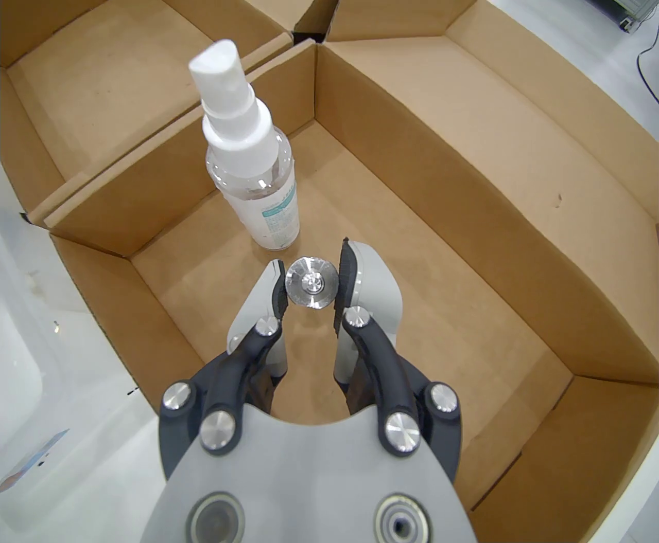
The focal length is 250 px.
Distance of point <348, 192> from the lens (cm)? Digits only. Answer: 21.1
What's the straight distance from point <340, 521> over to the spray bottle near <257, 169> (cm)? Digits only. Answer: 10.9
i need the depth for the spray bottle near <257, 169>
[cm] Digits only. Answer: 10.2
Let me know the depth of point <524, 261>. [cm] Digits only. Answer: 15.5
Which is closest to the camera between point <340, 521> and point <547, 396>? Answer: point <340, 521>
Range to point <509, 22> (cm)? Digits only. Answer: 23.6
